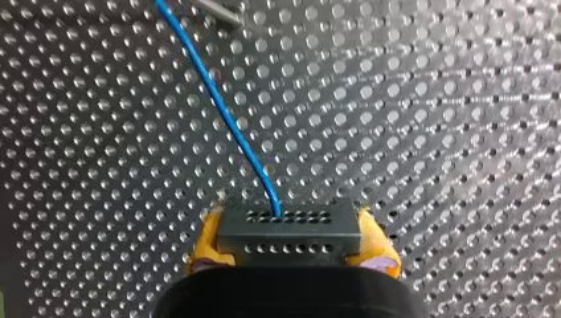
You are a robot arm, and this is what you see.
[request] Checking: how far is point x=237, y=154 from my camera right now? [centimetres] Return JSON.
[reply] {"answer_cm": 33.2}
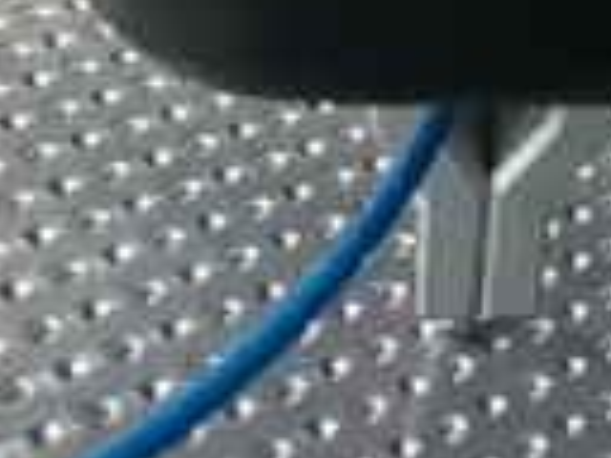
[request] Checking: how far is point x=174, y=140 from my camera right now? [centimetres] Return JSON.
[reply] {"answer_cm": 40.6}
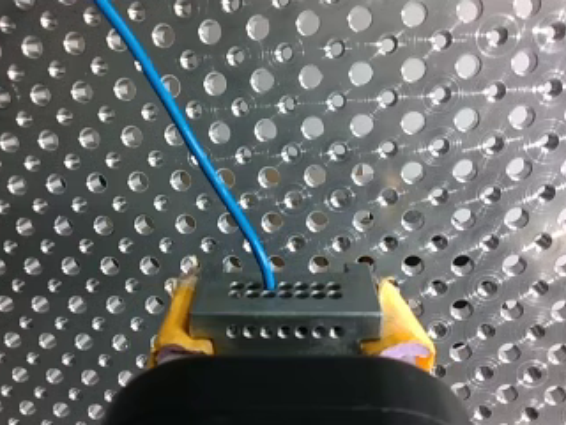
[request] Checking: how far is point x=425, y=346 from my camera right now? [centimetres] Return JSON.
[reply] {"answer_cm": 11.8}
